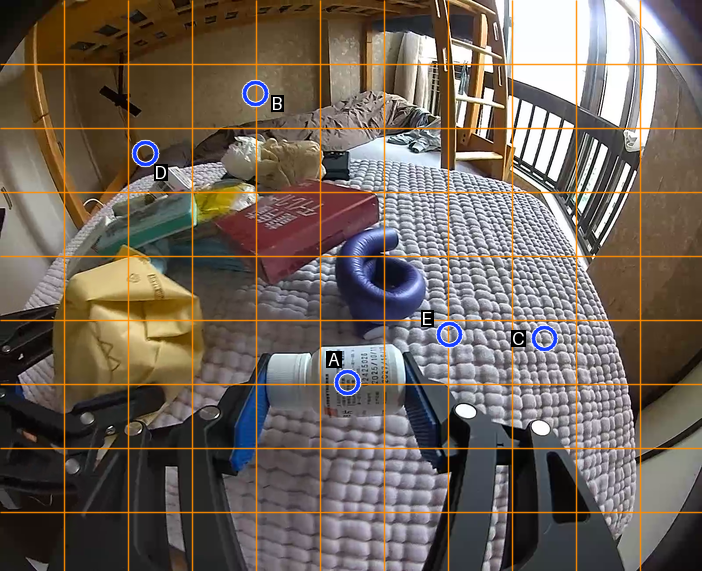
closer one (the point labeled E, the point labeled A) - The point labeled A.
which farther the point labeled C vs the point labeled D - The point labeled D.
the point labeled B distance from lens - 162.6cm.
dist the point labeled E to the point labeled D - 234.4cm.
